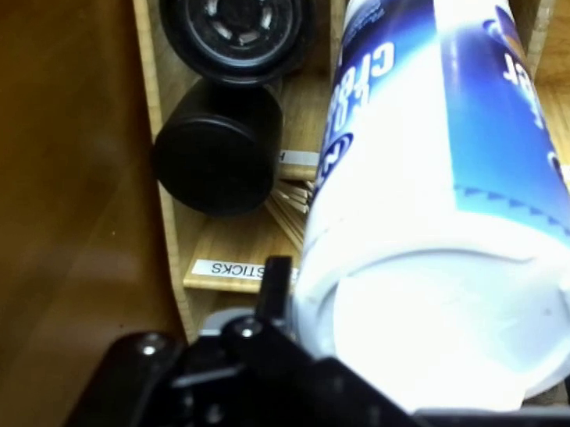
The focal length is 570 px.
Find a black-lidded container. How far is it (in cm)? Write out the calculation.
Pixel: (236, 5)
Edges: (160, 13), (315, 13)
Size in the image = 315 − 160 = 155 px
True size ≈ 6.0 cm
Distance from the camera = focal length × true size ÷ size in the image = 570 × 6.0 ÷ 155 = 22.1 cm
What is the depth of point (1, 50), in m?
0.195
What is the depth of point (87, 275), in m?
0.272
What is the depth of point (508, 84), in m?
0.169
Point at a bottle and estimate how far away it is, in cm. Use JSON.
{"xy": [447, 293], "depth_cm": 13.4}
